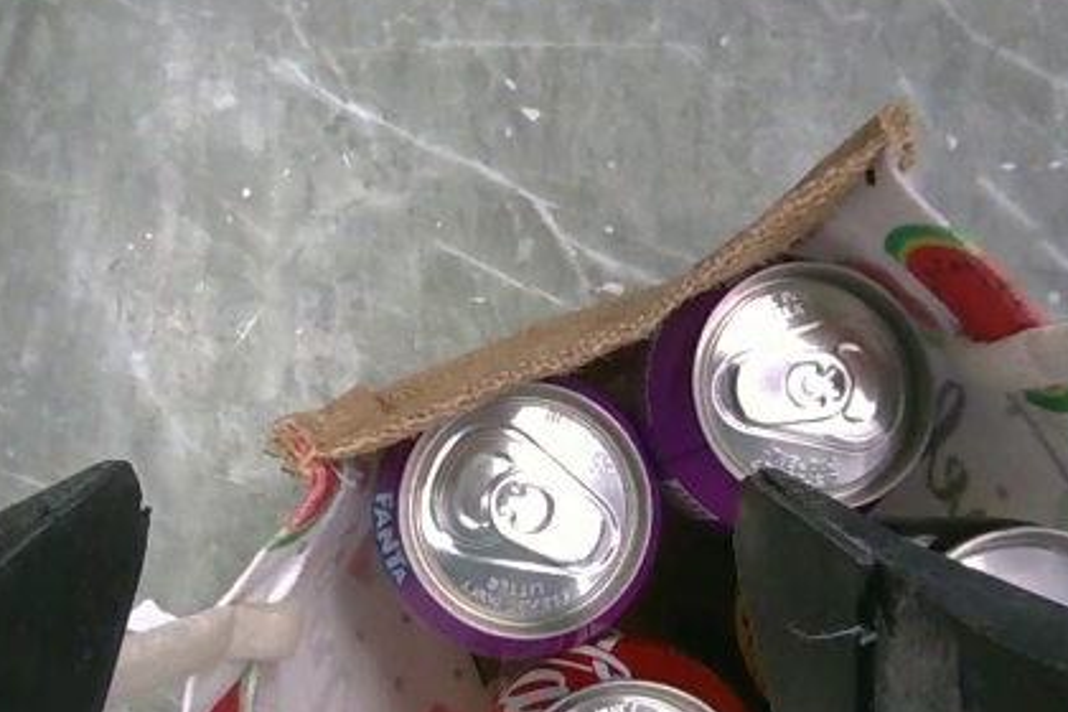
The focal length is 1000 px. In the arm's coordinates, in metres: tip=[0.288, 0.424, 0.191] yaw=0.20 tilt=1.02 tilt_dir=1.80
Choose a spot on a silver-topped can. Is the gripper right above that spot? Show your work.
Silver-topped can: at (794, 372)
Where the gripper would land: (477, 485)
Gap right in the image ≈ 0.068 m
Gap up in the image ≈ 0.025 m
Image right, in the arm's axes = (cos(yaw), sin(yaw)) = (cos(0.20), sin(0.20)) = (0.980, 0.199)
Image up, in the arm's axes = (-sin(yaw), cos(yaw)) = (-0.199, 0.980)
Move = gap right · image right + gap up · image up = 0.068 · (0.980, 0.199) + 0.025 · (-0.199, 0.980) = (0.062, 0.038) m
Target = tip + move = (0.288, 0.424) + (0.062, 0.038) = (0.350, 0.462) m
Length of the move = √(0.062² + 0.038²) = 0.073 m
Lined up (within 0.02 m)? 0.073 ≥ 0.02, so no
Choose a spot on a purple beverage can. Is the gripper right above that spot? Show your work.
Purple beverage can: at (517, 517)
Where the gripper would land: (477, 485)
Gap right in the image ≈ 0.009 m
Gap up in the image ≈ -0.007 m
Image right, in the arm's axes = (cos(yaw), sin(yaw)) = (cos(0.20), sin(0.20)) = (0.980, 0.199)
Image up, in the arm's axes = (-sin(yaw), cos(yaw)) = (-0.199, 0.980)
Move = gap right · image right + gap up · image up = 0.009 · (0.980, 0.199) + (-0.007) · (-0.199, 0.980) = (0.010, -0.005) m
Target = tip + move = (0.288, 0.424) + (0.010, -0.005) = (0.298, 0.419) m
Length of the move = √(0.010² + (-0.005)²) = 0.011 m
Lined up (within 0.02 m)? 0.011 < 0.02, so yes
